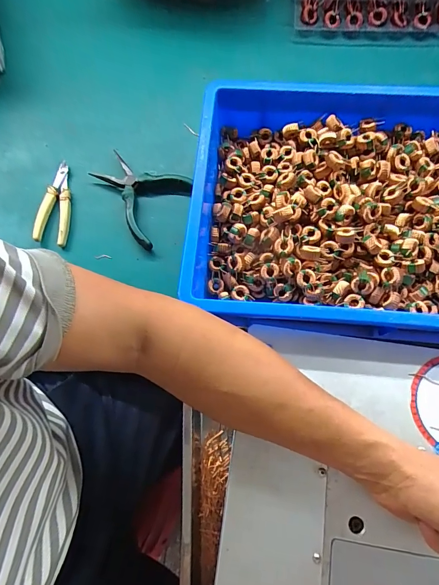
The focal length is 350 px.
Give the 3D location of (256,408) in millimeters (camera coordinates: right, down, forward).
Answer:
(32, 98, 294)

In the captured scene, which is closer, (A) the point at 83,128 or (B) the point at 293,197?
(B) the point at 293,197

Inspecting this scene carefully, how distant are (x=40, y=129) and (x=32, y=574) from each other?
1.765 ft

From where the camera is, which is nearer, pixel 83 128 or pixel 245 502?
pixel 245 502

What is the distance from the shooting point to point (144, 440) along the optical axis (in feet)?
1.598

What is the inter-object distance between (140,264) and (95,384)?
0.181 meters

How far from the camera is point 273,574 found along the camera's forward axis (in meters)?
0.302

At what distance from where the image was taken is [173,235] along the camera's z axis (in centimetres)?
45.1

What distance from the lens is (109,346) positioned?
0.926 feet

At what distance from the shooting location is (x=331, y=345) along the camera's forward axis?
0.358 m

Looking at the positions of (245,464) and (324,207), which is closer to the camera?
(245,464)

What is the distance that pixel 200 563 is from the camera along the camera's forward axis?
43.8cm

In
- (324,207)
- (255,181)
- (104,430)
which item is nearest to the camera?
(324,207)

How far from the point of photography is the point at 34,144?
0.493 m

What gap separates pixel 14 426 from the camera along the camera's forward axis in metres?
0.282

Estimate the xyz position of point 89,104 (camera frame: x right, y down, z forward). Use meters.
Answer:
(-0.211, -0.305, 0.561)

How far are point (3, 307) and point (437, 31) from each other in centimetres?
68.5

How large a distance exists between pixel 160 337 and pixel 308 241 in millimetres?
197

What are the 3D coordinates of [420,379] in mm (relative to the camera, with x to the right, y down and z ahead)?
(198, 86, 342)

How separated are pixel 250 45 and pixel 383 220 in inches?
15.40

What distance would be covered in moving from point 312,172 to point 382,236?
0.113 m

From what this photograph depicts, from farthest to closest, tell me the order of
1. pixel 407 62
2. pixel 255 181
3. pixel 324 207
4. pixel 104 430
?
1. pixel 407 62
2. pixel 104 430
3. pixel 255 181
4. pixel 324 207

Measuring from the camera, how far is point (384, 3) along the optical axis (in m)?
0.536
